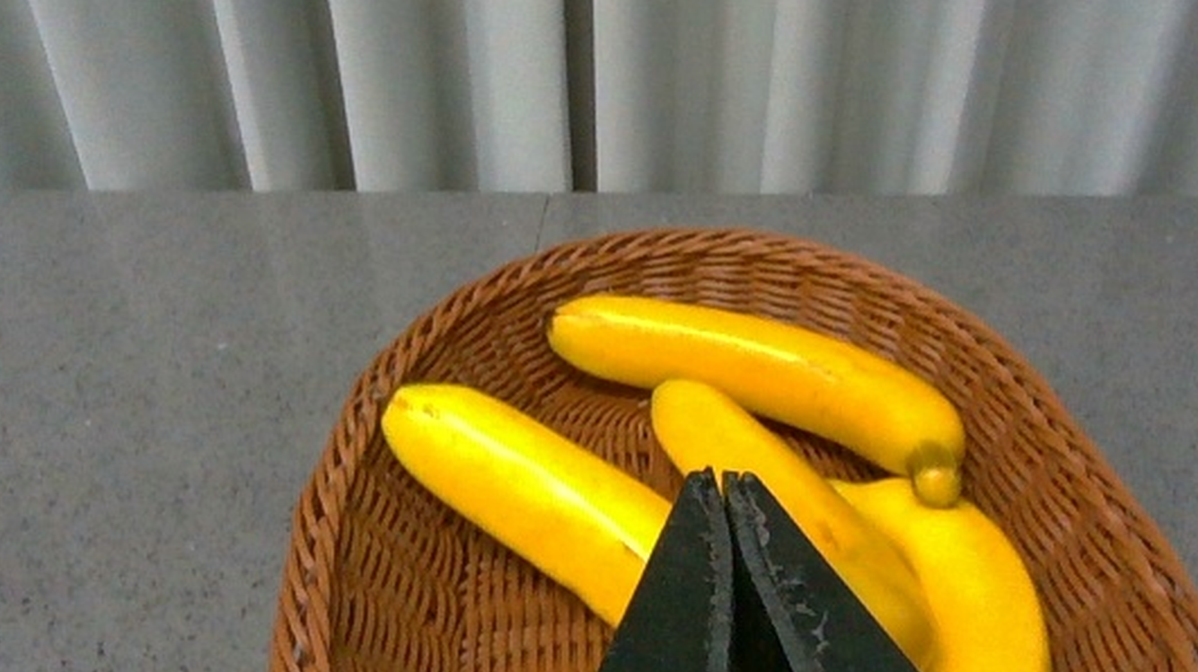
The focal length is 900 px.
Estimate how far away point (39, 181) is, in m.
0.674
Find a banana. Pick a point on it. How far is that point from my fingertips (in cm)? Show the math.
Where the fingertips would meet: at (687, 492), depth: about 10.0 cm
Banana: at (793, 375), depth: about 36.6 cm
Ahead = object depth - fingertip depth = 36.6 - 10.0 = 26.6 cm
Right of the fingertips: about 6.4 cm
Down from the fingertips: about 1.2 cm
Straight-line distance = sqrt(ahead^2 + right^2 + down^2) = sqrt(26.6^2 + 6.4^2 + 1.2^2) = 27.4 cm
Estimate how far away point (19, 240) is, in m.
0.572
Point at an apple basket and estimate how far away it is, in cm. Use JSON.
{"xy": [432, 664], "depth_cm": 28.0}
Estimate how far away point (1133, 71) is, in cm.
59.7
